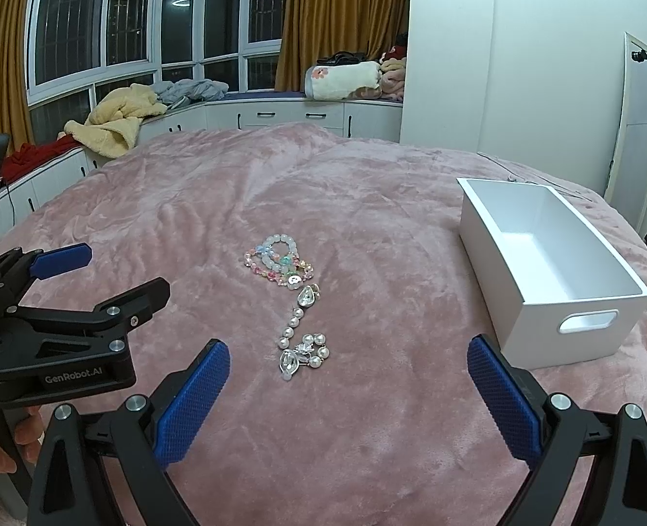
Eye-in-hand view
What's the 3D distance the pink bed blanket at pixel column 398, row 441 to the white box at pixel column 588, row 290? 31.5 cm
Tell me how far into the scene point column 490, row 433 sits, measured from the camera. 20.1 cm
In terms of distance to the camera, which is greater: the white box at pixel column 588, row 290 or the pink bed blanket at pixel column 398, row 441? The white box
How far does the camera sit from the crystal knot at pixel column 306, row 352? 28.4 cm
Give the depth of point column 417, row 27 relative to the camera. 96.0 cm
Please report the distance between the lens and point column 432, row 10. 88.8 cm
Which sits closer to the camera, point column 201, row 69 or point column 532, row 44, in this frame? Point column 532, row 44
Range to point column 580, row 301? 18.6 cm
